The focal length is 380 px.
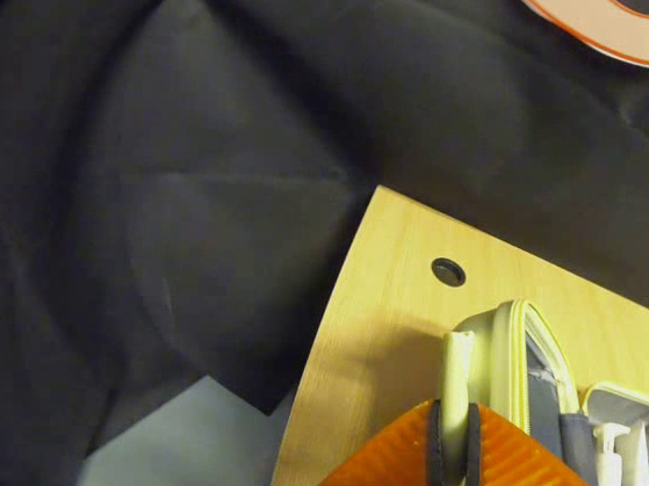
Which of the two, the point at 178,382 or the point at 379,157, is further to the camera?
the point at 178,382

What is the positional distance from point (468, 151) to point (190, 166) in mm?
449

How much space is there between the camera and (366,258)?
515mm

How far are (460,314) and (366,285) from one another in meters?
0.14

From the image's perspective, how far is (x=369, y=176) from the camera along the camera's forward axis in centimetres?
62.3

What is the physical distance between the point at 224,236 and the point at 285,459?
0.48m

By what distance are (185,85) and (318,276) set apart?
47.9cm

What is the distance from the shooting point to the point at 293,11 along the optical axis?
40.8 cm

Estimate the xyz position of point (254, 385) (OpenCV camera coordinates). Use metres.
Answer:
(-0.217, 0.426, 0.944)

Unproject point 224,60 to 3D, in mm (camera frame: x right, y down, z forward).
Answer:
(-171, -292, 475)

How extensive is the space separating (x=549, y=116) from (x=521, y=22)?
159mm

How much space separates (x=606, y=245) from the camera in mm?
521

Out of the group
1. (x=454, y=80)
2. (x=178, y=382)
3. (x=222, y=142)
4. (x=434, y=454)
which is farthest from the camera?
(x=178, y=382)

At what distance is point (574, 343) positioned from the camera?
1.552ft

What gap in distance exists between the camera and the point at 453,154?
526 millimetres

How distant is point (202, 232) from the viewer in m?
0.67

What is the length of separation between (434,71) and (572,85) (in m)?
0.19

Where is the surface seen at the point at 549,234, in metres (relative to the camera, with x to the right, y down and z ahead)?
(0.394, -0.020, 0.568)

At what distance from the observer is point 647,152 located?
0.36 m

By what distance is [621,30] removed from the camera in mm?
265

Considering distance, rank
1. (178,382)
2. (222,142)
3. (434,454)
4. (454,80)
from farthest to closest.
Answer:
(178,382)
(222,142)
(454,80)
(434,454)

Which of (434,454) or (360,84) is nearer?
(434,454)

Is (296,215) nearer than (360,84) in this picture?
No
